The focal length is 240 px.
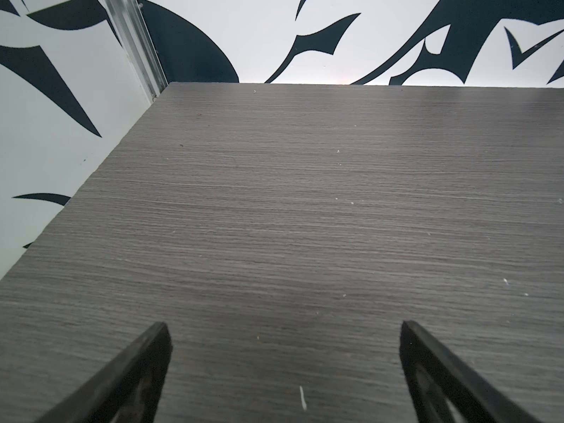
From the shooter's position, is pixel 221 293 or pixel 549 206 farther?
pixel 549 206

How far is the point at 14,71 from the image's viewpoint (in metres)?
0.242

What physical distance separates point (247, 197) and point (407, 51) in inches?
13.64

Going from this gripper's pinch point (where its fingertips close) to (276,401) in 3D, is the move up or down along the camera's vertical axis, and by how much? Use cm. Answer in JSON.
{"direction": "down", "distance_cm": 5.3}

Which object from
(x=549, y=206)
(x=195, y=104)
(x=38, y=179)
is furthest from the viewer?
(x=195, y=104)

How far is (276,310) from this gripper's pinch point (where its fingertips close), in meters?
0.074

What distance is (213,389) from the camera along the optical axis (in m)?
0.142

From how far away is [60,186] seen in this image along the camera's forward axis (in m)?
0.297

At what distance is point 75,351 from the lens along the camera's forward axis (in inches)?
6.25

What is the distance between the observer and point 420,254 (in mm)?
188

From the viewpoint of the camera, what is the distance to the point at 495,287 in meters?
0.170

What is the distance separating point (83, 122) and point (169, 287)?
11.29 inches

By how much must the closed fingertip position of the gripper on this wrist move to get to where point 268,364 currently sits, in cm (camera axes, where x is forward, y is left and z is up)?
(5.3, 0.8, -4.0)

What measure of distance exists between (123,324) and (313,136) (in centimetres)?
25.2

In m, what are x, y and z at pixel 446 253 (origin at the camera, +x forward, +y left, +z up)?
(0.188, -0.130, -0.031)

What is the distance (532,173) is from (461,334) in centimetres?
19.4

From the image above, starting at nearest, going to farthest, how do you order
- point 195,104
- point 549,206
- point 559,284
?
point 559,284 → point 549,206 → point 195,104

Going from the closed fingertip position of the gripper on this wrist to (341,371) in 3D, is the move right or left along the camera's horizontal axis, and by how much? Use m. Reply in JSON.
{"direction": "right", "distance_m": 0.036}

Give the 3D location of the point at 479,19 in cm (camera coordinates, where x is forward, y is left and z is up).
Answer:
(32.7, -28.3, 25.7)

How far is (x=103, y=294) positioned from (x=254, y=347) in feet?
0.401

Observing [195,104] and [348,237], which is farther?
[195,104]

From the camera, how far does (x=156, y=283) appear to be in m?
0.184

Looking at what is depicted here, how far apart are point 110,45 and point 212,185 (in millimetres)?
301

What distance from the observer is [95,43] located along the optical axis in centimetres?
32.8

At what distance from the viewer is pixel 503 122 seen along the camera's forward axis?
0.292m

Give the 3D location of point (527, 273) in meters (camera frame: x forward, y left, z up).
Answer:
(0.175, -0.181, -0.043)

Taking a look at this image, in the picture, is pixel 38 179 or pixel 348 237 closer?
pixel 348 237
